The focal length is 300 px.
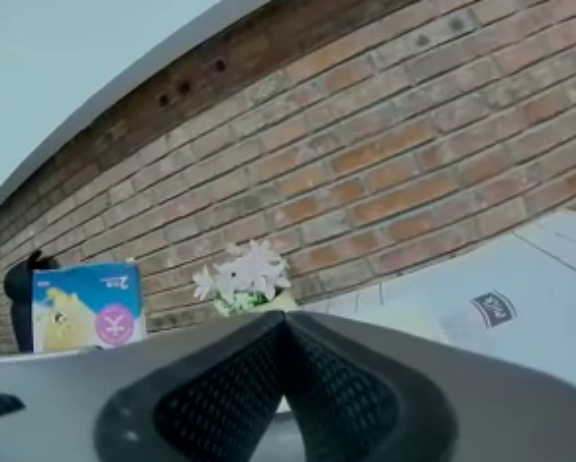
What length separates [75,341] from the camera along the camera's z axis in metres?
0.194

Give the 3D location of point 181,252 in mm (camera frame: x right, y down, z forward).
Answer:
(-298, 67, 819)

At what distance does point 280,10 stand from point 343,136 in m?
0.347

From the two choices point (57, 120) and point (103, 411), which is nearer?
point (103, 411)

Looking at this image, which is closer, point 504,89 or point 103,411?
point 103,411

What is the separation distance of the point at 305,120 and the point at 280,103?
7.6cm

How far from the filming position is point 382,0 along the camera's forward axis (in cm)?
51.7

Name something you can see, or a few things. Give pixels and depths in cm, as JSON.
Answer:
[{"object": "carton", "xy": [89, 309], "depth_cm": 20.4}]

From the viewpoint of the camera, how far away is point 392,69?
55.4 cm

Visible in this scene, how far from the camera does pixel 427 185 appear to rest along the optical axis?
59.2 centimetres

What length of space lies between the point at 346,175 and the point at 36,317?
1.918ft

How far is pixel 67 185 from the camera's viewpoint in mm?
931

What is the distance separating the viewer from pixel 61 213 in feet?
3.185

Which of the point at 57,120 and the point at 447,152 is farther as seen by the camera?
the point at 57,120

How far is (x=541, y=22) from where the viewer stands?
428 mm

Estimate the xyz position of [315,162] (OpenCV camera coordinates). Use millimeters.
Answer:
(63, -153, 650)

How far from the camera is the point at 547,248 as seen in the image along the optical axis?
1.413 ft

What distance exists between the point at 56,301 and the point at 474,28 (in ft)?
2.636
